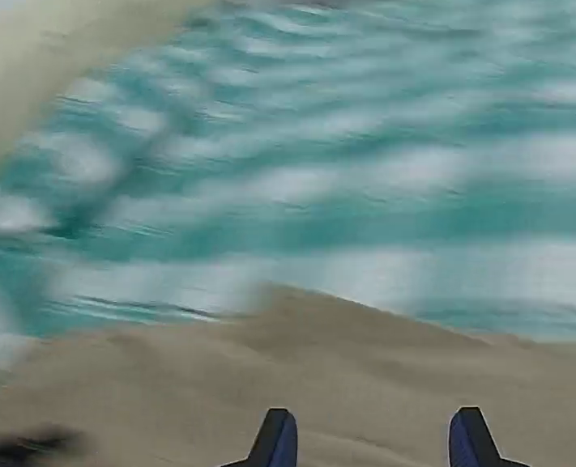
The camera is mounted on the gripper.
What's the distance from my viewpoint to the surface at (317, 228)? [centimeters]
~52.0 centimeters
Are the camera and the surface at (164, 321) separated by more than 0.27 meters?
yes
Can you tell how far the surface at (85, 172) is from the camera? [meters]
~0.800 meters
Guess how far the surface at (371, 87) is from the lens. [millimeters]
~842 millimeters
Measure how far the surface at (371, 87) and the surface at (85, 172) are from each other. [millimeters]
~511 millimeters
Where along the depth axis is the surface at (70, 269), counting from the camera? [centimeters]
~71.4 centimeters
